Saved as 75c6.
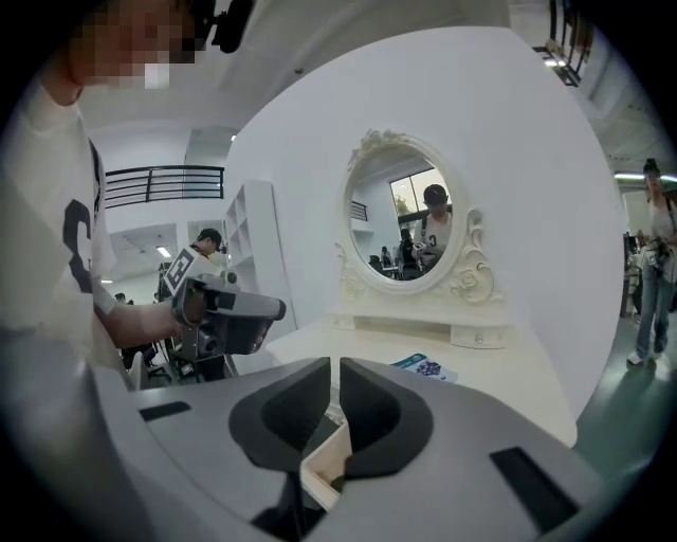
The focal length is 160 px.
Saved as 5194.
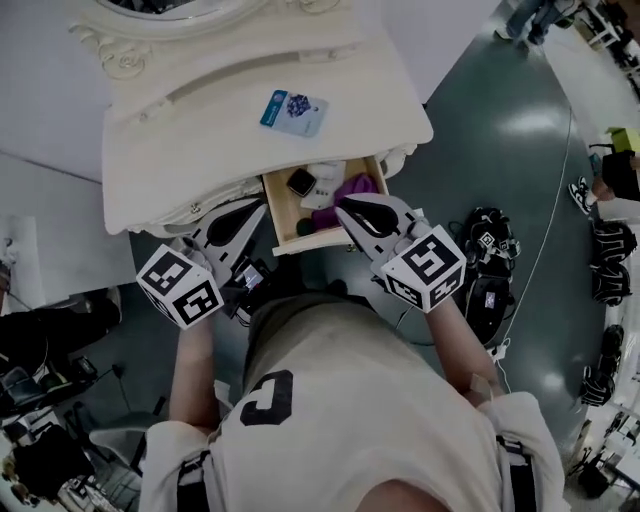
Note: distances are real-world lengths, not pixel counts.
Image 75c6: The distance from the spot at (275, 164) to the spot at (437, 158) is 51 in.
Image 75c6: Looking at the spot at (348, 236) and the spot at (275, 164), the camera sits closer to the spot at (348, 236).
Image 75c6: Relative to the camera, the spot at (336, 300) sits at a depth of 37 in.
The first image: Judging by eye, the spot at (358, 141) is 25 in from the camera.
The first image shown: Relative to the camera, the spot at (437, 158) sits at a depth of 17 in.
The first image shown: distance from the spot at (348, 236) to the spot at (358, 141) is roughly 19 in
